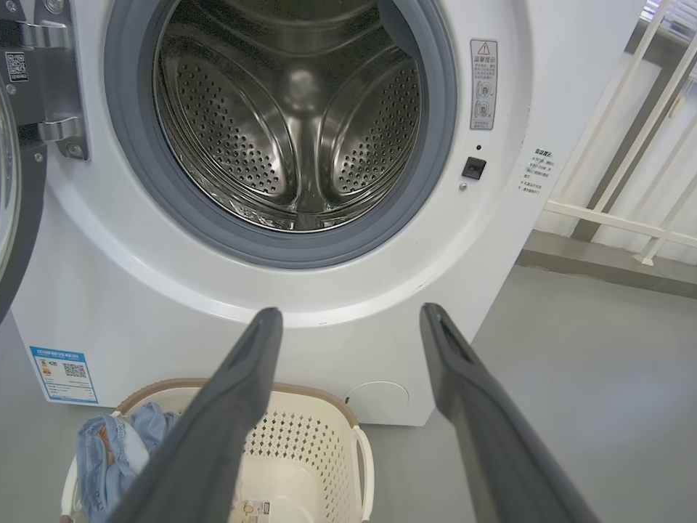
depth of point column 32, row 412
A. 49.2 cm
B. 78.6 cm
A
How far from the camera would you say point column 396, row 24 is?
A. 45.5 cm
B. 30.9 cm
B
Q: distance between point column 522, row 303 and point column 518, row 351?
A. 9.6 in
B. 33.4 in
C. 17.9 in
A
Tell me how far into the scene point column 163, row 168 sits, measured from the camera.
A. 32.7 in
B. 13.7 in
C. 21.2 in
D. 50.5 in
B
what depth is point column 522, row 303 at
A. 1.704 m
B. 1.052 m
B
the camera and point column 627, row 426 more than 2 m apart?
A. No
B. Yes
A
